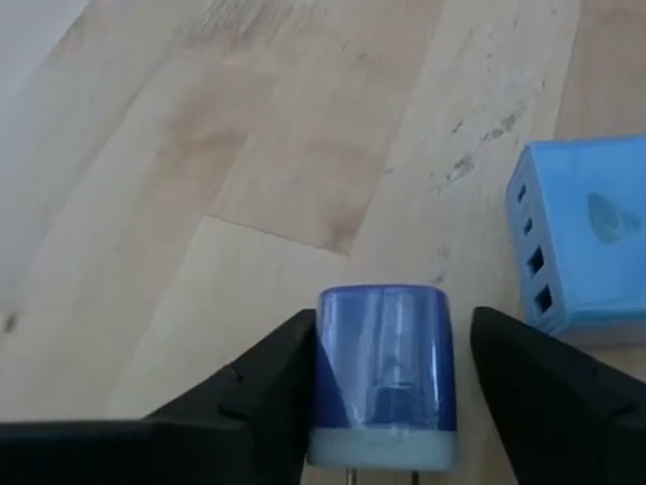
point (314, 349) depth from viewpoint (centimeters): 9.3
point (97, 284) depth from viewpoint (centimeters): 11.0
point (249, 37) depth from viewpoint (centimeters): 12.9
point (460, 412) depth from viewpoint (centimeters): 8.9
